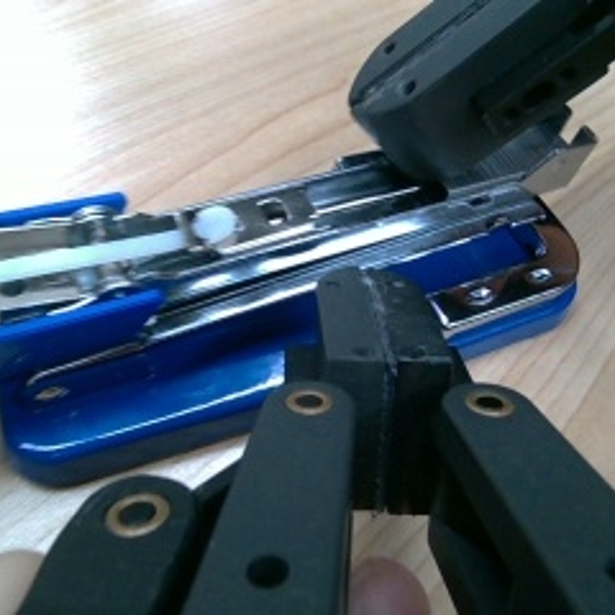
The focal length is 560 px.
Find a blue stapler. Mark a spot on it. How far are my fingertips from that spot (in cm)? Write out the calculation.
Where the fingertips would meet: at (355, 344), depth ≈ 11.4 cm
Blue stapler: at (124, 316), depth ≈ 9.0 cm
Ahead = object depth − fingertip depth = 9.0 − 11.4 = -2.4 cm
Right of the fingertips ≈ -3.9 cm
Down from the fingertips ≈ -0.6 cm
Distance = √(ahead² + right² + down²) = √((-2.4)² + (-3.9)² + (-0.6)²) = 4.6 cm
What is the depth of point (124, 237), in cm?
9.7
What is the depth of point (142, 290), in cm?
9.2
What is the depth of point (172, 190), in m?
0.148
